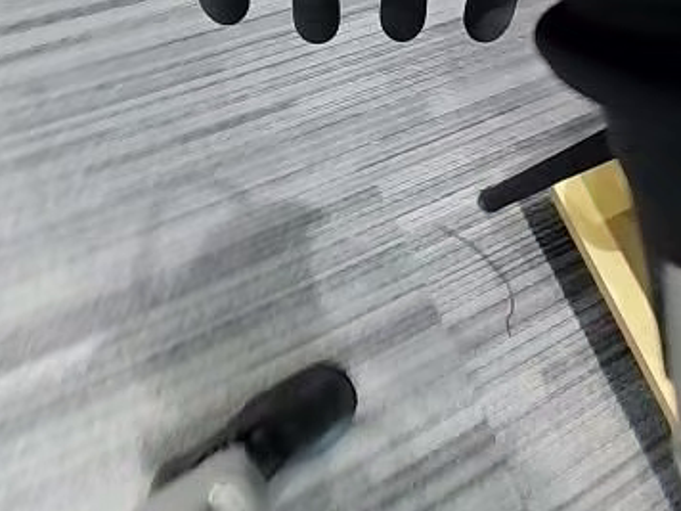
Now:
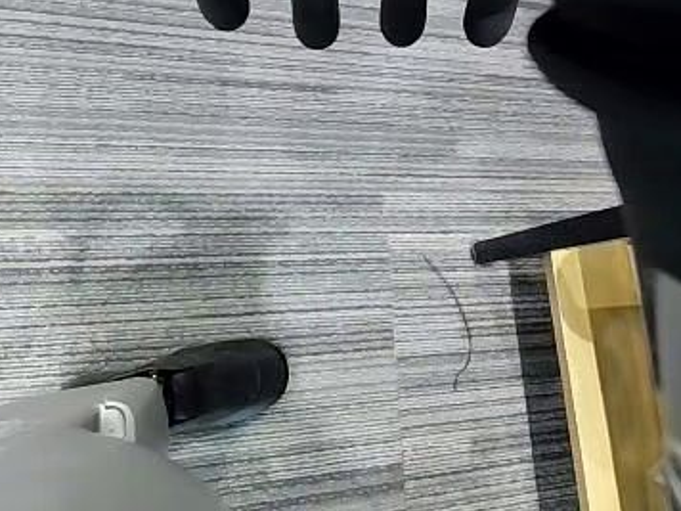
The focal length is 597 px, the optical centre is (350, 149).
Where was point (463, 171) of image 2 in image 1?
[444, 130]
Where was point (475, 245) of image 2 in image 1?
[480, 196]
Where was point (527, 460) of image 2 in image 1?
[596, 369]
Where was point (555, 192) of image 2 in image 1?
[536, 114]
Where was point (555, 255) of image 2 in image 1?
[558, 186]
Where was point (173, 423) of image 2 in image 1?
[268, 477]
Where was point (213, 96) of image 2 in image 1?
[180, 154]
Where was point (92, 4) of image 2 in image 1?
[26, 112]
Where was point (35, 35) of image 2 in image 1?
out of view
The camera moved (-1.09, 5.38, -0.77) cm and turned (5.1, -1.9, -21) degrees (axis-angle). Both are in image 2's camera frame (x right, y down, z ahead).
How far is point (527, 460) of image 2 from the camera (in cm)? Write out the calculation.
Same point in image 1: (596, 369)
Lens distortion: small
Without the rotation = (596, 369) rotated by (-5.1, 1.9, 21) degrees = (519, 517)
Disparity in y = 517 - 460 = 57 px
Pixels from centre = 517 - 149 = 368 px
Depth = (focal length × move down - pixels from centre × move ahead) / disparity = (597 × 5.38 - 368 × (-0.77)) / 57 = (3211.86 - (-283.36)) / 57 = 3495.22 / 57 = 61.3 cm
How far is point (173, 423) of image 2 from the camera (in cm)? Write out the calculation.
Same point in image 1: (268, 477)
Lens distortion: small
Without the rotation = (268, 477) rotated by (-5.1, 1.9, 21) degrees = (157, 495)
Disparity in y = 495 - 423 = 72 px
Pixels from centre = 495 - 149 = 346 px
Depth = (focal length × move down - pixels from centre × move ahead) / disparity = (597 × 5.38 - 346 × (-0.77)) / 72 = (3211.86 - (-266.42)) / 72 = 3478.28 / 72 = 48.3 cm
